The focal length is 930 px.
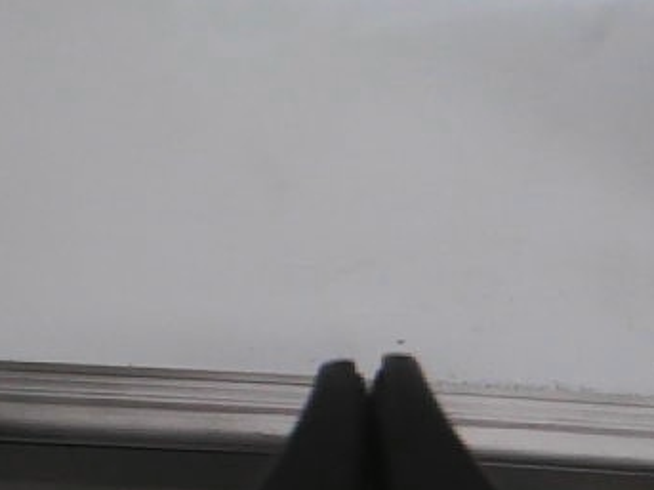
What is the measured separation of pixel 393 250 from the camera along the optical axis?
28.0cm

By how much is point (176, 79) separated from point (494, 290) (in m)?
0.12

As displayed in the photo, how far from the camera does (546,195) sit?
0.926 feet

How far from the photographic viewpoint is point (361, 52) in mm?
292

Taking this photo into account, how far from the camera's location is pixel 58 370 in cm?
27.4

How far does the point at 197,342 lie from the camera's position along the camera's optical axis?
10.86 inches

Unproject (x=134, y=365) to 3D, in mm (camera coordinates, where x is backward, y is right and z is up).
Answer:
(-275, -55, -34)

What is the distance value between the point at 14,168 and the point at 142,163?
38 millimetres

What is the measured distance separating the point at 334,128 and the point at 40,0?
0.10 meters

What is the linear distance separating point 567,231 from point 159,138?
0.419 ft

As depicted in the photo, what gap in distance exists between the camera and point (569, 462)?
264 millimetres

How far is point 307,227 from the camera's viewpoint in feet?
0.93

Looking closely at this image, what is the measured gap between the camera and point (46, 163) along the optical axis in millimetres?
288

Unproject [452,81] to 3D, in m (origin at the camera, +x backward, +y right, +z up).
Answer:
(-0.290, 0.040, 0.052)

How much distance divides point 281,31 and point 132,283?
9.1 centimetres

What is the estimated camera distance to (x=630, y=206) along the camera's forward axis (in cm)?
28.0

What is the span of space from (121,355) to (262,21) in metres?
0.11

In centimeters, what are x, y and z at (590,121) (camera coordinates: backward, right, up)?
(-28.6, 8.2, 3.9)

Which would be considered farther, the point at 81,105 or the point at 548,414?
the point at 81,105

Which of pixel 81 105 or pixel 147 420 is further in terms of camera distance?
pixel 81 105
